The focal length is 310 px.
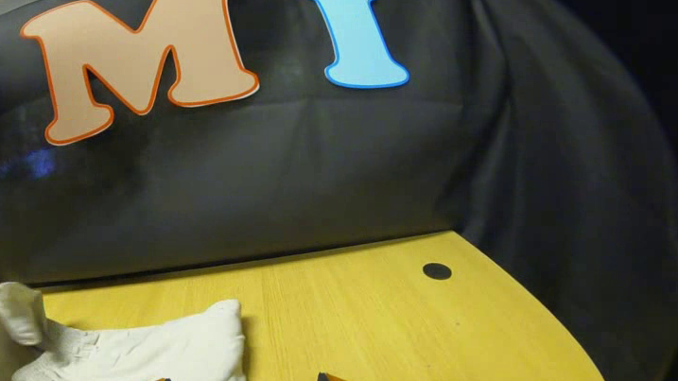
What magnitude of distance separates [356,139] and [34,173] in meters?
0.581

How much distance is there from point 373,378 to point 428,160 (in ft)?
1.515

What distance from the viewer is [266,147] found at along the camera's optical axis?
1.610 ft

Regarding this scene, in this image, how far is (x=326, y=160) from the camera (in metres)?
0.530

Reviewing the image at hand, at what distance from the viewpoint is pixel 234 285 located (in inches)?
20.01

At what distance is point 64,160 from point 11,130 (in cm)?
13.9

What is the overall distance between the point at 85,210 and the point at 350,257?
1.712 feet

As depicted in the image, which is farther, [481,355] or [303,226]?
[303,226]

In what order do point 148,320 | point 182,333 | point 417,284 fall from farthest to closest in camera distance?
1. point 417,284
2. point 148,320
3. point 182,333

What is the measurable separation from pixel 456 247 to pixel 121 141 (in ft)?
2.299

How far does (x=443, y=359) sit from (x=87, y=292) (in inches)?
27.57

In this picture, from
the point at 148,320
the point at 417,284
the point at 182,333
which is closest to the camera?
the point at 182,333

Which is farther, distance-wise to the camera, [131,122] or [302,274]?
[302,274]

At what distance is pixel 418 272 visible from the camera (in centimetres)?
55.5

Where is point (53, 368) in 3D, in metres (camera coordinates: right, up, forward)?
(-0.372, -0.260, 0.198)

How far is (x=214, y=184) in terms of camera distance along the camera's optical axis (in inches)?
18.59

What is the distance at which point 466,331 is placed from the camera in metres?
0.402

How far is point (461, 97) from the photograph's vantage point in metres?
0.613

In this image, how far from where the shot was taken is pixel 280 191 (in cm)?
51.5

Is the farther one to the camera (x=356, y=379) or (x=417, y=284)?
(x=417, y=284)

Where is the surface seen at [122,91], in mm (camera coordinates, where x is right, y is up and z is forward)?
(-316, 206, 373)

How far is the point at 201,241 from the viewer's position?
48.7 centimetres

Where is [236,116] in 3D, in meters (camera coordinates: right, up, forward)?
(-0.155, 0.142, 0.465)
